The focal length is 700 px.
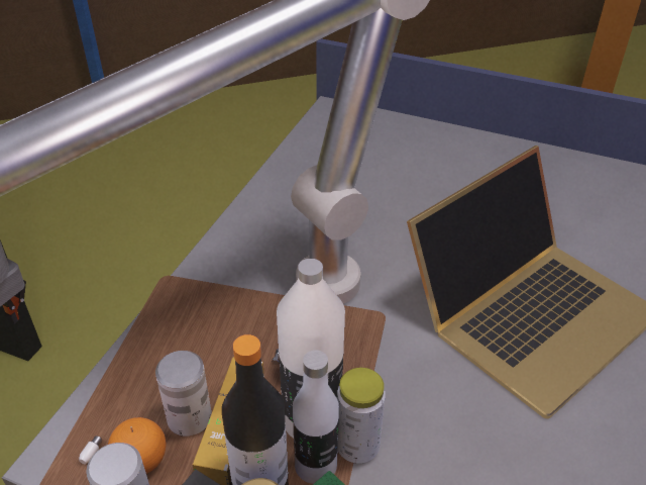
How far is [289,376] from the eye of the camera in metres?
0.94

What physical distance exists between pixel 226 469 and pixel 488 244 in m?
0.58

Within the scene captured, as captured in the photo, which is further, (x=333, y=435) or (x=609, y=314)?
(x=609, y=314)

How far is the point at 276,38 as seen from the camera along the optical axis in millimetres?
863

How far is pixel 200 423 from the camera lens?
1.02 metres

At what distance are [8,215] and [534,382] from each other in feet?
7.39

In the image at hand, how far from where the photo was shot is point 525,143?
1622 mm

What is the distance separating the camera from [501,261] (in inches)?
48.93

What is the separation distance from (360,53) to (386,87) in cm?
72.3

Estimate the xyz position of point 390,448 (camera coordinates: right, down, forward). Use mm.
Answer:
(97, 298, 1019)

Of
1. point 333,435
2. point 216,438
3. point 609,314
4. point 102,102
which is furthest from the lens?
point 609,314

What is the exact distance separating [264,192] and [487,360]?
0.60 m

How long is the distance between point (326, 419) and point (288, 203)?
64.5cm

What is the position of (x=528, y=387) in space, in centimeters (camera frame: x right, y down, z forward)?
(31.7, 22.4, 108.7)

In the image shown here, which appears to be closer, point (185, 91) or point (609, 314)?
point (185, 91)

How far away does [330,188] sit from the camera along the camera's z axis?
3.598 feet

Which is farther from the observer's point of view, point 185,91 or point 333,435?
point 333,435

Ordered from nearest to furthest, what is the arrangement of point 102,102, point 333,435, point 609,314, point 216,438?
1. point 102,102
2. point 333,435
3. point 216,438
4. point 609,314

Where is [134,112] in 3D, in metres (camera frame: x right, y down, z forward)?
(-0.214, -0.147, 0.799)

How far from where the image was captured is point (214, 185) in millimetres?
2859

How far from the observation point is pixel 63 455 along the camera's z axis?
1007mm

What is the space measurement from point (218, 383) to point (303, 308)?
1.023 feet

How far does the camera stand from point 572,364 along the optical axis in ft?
3.68
